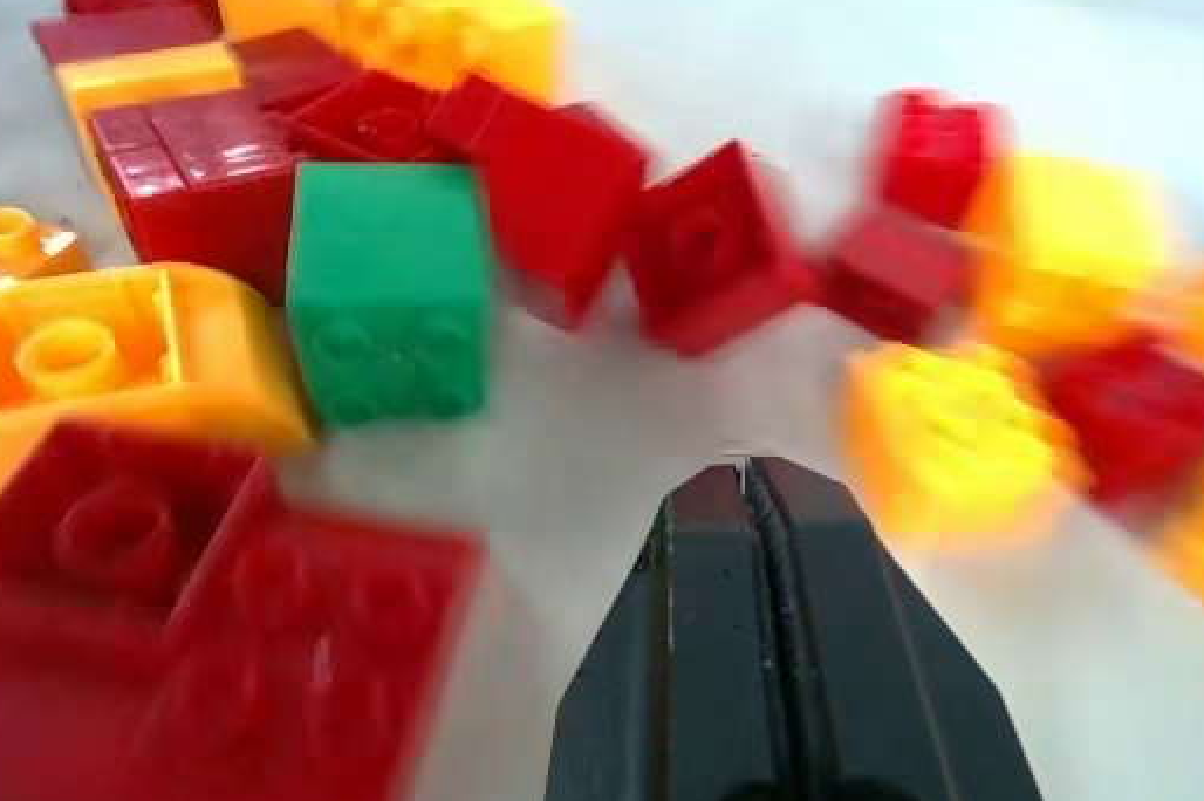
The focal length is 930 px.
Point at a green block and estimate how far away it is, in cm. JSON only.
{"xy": [390, 256], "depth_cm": 15.7}
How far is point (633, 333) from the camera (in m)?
0.198
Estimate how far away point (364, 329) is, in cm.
15.3
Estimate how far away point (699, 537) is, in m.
0.074
